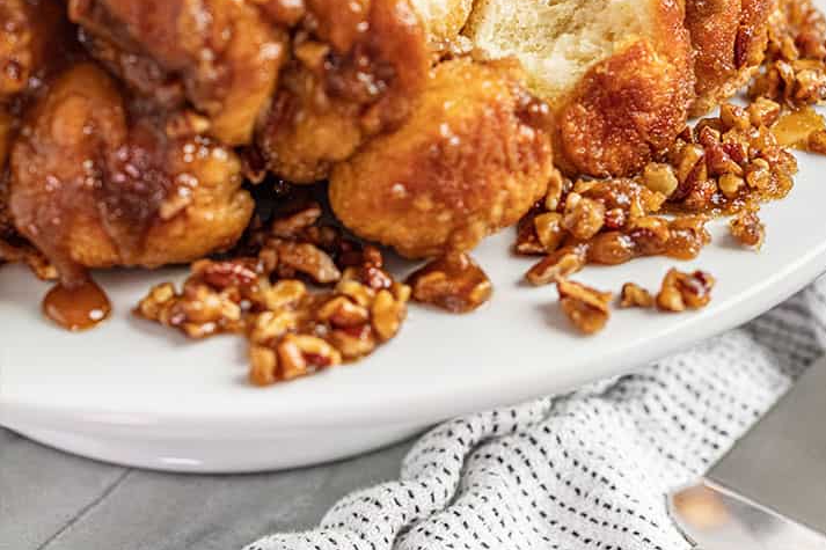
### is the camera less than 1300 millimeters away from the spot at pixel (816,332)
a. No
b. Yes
b. Yes

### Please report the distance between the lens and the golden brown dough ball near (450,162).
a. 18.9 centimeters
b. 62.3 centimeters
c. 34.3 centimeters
b. 62.3 centimeters

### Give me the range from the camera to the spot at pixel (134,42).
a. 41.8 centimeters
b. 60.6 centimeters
b. 60.6 centimeters

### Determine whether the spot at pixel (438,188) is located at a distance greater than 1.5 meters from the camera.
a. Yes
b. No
b. No

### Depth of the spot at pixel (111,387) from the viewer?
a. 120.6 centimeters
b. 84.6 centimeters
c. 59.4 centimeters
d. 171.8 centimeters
c. 59.4 centimeters

